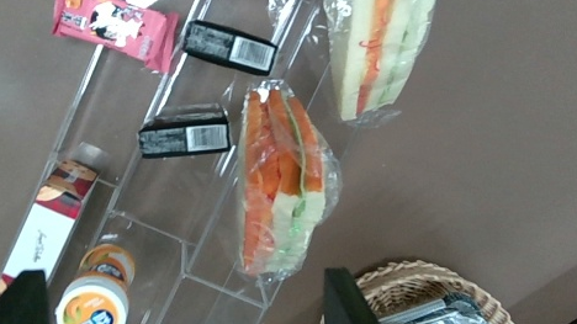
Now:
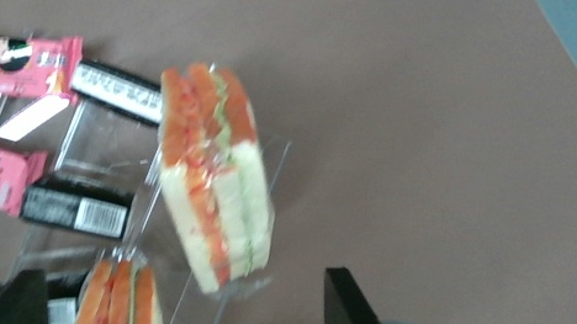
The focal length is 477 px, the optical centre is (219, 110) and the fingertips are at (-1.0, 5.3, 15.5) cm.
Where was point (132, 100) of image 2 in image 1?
out of view
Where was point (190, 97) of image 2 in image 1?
out of view
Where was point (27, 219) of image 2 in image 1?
[188, 52]
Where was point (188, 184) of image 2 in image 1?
out of view
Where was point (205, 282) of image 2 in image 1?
[346, 110]
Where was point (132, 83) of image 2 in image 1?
out of view
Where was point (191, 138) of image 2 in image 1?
out of view
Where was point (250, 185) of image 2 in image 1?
out of view
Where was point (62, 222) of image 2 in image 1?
[219, 54]
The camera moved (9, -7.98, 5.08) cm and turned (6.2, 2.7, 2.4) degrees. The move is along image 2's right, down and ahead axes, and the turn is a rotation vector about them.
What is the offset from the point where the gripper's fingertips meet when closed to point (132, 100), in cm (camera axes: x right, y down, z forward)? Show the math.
Same point in image 1: out of view, so can't triangulate
Estimated depth ~ 33.2 cm
Right of the camera = (x - centre x) * depth / focal length = (132 - 219) * 33.2 / 477 = -6.1 cm
Down from the camera = (y - centre y) * depth / focal length = (100 - 110) * 33.2 / 477 = -0.7 cm
From the fingertips = (right, down, depth) - fingertips = (-6.1, -0.7, 33.2) - (-1.0, 5.3, 15.5) = (-5.1, -6.0, 17.7) cm
Between the fingers? no
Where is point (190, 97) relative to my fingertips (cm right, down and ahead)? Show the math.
Same point in image 1: out of view, so can't triangulate
Estimated depth ~ 28.0 cm
Right of the camera = (x - centre x) * depth / focal length = (190 - 219) * 28.0 / 477 = -1.7 cm
Down from the camera = (y - centre y) * depth / focal length = (97 - 110) * 28.0 / 477 = -0.8 cm
From the fingertips = (right, down, depth) - fingertips = (-1.7, -0.8, 28.0) - (-1.0, 5.3, 15.5) = (-0.7, -6.1, 12.5) cm
Between the fingers? no
